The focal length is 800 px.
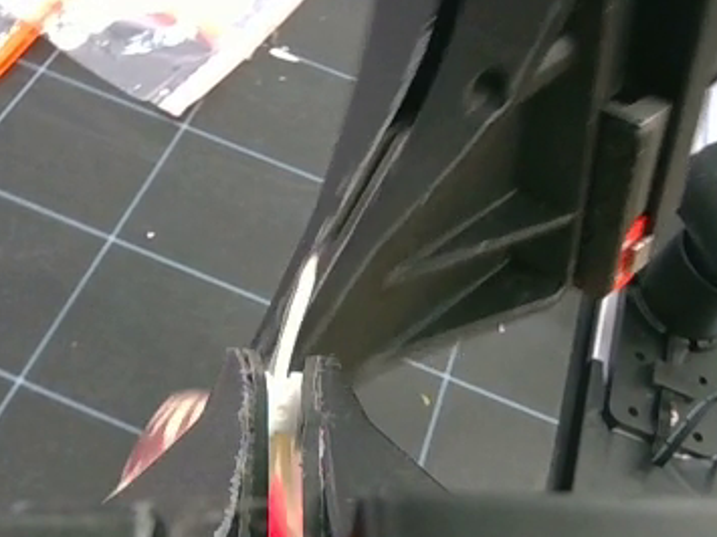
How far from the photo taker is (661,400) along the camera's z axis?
0.48 m

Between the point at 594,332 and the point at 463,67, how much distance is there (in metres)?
0.39

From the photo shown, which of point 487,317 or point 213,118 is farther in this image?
point 213,118

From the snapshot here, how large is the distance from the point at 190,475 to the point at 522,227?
0.372 ft

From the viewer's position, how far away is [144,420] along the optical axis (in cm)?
41.5

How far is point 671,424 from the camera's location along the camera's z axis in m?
0.47

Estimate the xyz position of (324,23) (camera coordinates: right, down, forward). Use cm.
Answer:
(-2.7, -19.2, 62.2)

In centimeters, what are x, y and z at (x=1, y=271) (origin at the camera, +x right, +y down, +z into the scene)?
(-20.6, 0.2, 44.3)

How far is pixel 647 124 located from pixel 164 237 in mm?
360

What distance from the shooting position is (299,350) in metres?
0.16

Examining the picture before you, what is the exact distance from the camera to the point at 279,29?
60.6 centimetres

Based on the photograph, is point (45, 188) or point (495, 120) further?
point (45, 188)

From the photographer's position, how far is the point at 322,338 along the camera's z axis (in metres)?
0.17

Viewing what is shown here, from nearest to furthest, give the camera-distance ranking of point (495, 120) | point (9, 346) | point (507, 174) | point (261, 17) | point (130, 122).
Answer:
point (495, 120), point (507, 174), point (9, 346), point (130, 122), point (261, 17)

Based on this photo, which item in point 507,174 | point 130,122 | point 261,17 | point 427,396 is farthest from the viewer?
point 261,17

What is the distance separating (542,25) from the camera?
146mm

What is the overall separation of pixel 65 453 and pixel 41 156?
200 millimetres

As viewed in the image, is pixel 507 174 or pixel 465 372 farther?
pixel 465 372

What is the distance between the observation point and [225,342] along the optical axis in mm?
451

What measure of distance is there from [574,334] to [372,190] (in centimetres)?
37.5

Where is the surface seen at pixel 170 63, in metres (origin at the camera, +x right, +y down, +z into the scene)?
(-0.134, -0.146, 0.557)

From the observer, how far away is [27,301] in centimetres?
43.6

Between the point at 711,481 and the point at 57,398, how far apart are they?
14.54 inches
